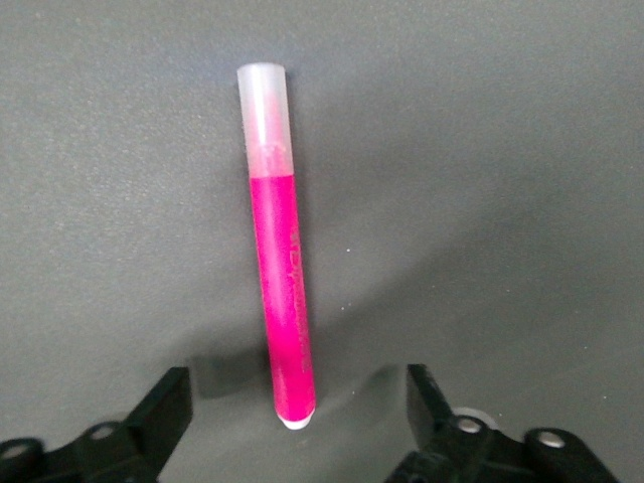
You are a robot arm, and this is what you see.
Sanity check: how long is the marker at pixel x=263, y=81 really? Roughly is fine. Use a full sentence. The maximum extent of the marker at pixel x=263, y=81 is roughly 136 mm.
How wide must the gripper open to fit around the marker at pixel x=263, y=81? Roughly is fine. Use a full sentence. For the marker at pixel x=263, y=81, the width is 15 mm.
